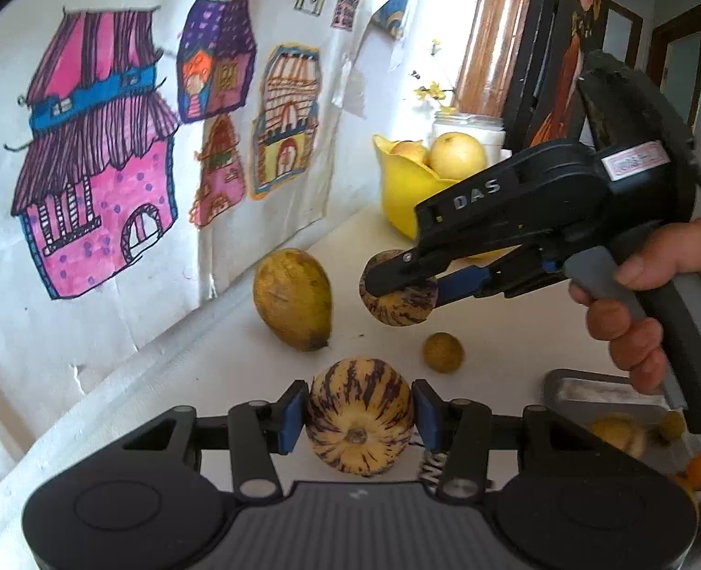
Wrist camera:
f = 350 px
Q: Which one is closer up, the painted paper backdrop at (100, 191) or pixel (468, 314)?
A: The painted paper backdrop at (100, 191) is nearer.
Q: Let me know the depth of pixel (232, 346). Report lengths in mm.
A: Close to 206 millimeters.
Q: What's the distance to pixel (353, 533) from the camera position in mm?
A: 45 millimeters.
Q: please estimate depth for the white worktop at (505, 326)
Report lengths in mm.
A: Looks like 288 millimeters.
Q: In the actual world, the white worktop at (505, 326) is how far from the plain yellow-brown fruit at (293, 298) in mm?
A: About 195 millimeters, straight-line.
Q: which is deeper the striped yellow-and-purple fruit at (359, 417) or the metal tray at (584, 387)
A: The metal tray sits farther back.
